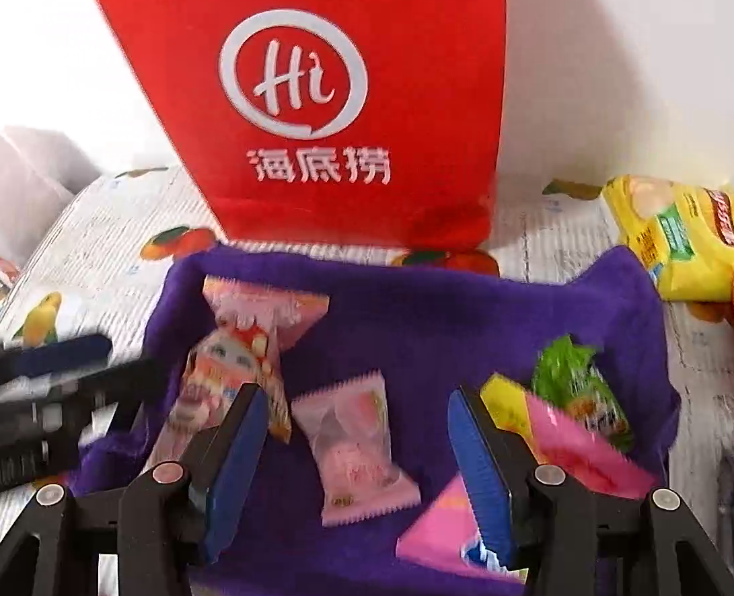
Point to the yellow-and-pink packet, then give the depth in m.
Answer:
[564, 436], 0.176 m

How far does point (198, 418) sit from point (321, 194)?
0.543 ft

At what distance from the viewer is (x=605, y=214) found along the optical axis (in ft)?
0.98

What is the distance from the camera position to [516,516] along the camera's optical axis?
6.8 centimetres

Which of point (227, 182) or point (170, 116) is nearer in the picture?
point (170, 116)

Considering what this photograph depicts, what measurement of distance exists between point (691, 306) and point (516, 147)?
0.21 metres

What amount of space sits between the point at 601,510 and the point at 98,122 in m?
0.56

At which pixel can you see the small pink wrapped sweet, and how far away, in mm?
[356,449], 210 mm

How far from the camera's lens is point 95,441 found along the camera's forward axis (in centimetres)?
20.6

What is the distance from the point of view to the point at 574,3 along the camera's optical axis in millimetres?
217

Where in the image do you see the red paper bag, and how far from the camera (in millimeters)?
(336,86), 200 millimeters

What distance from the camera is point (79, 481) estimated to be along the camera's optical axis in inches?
7.55

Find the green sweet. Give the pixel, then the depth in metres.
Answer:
(578,375), 0.185 metres

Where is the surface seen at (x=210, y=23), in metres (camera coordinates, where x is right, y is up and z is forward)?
(-0.082, 0.144, 0.172)

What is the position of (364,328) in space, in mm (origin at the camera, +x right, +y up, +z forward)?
(-2, -20, 273)

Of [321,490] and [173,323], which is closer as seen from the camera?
[321,490]

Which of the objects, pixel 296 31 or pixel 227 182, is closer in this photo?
pixel 296 31

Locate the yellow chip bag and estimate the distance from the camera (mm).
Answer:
(679, 241), 230 mm

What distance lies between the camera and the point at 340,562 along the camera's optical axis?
7.49 inches

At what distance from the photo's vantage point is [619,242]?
0.914 ft

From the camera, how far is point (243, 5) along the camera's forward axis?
161mm

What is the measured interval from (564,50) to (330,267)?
246 millimetres
